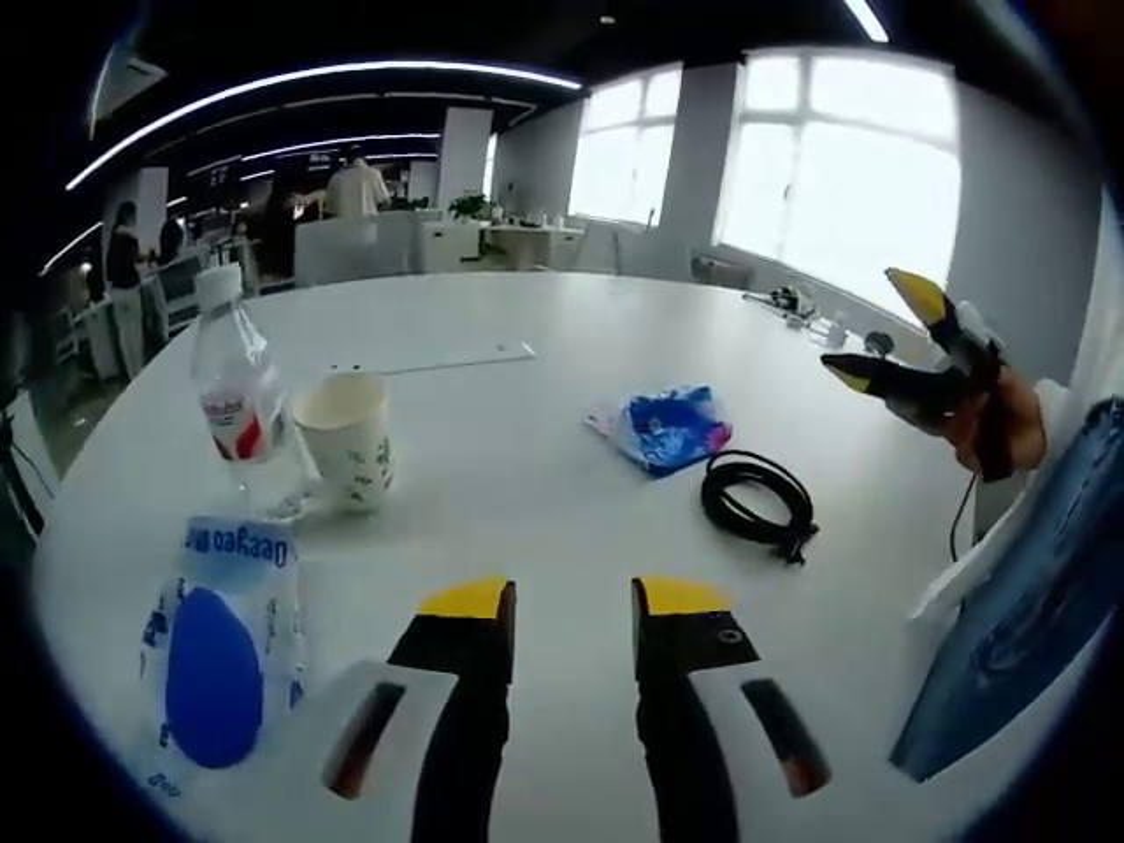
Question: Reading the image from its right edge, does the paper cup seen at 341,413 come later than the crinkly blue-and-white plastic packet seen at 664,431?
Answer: Yes

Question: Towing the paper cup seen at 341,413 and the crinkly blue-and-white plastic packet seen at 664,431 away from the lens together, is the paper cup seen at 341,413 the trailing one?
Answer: Yes

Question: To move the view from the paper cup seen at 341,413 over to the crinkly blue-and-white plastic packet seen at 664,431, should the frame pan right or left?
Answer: Right

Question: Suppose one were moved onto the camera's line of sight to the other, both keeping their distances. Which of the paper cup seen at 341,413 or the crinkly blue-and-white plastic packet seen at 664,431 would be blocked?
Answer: The crinkly blue-and-white plastic packet

